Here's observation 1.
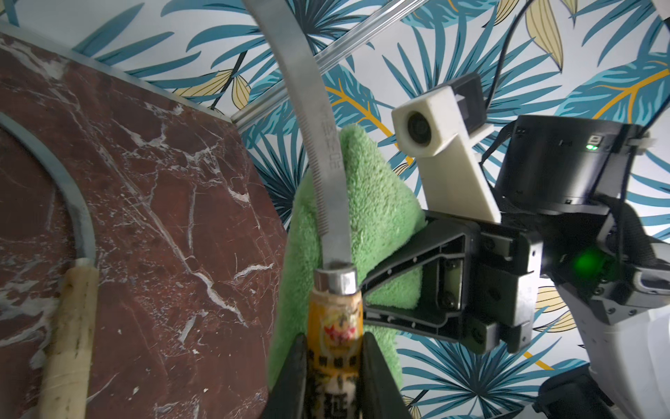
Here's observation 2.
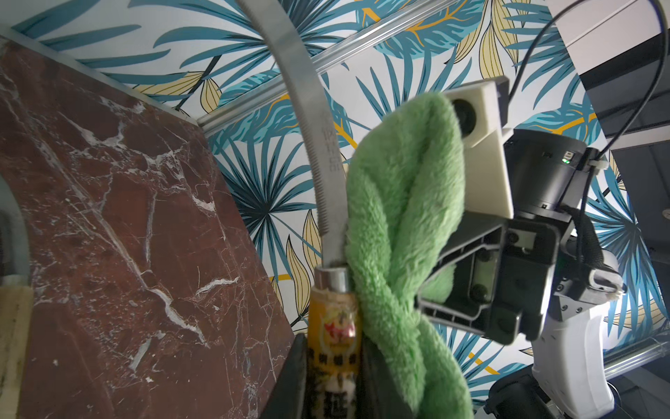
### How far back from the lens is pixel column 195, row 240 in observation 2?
about 401 millimeters

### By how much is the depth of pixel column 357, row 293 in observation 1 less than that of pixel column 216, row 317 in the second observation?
300 millimeters

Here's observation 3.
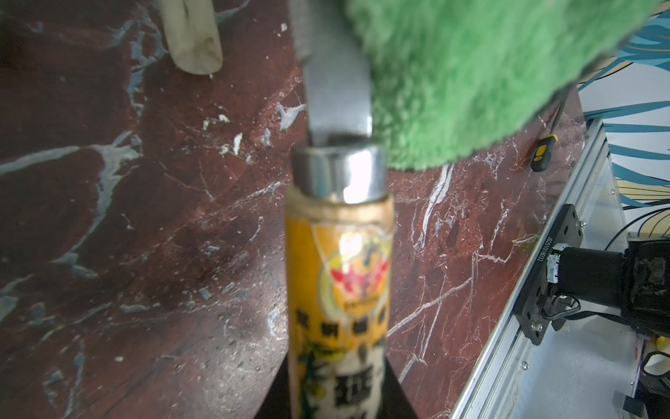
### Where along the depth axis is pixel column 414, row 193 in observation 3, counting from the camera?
about 211 millimeters

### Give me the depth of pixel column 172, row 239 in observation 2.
about 353 millimeters

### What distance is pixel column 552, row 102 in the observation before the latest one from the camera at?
about 611 millimeters

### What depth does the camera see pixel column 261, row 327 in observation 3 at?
about 148 millimeters

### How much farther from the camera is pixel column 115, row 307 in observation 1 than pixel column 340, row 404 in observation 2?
163 millimeters

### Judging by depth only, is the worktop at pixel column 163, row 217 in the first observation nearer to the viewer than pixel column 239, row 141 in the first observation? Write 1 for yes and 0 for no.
1

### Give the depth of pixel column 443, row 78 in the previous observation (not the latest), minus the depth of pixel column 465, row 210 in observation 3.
378 millimeters

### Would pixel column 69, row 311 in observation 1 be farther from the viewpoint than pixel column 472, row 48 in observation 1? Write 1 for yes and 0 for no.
0

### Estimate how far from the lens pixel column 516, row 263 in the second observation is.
about 136 millimeters

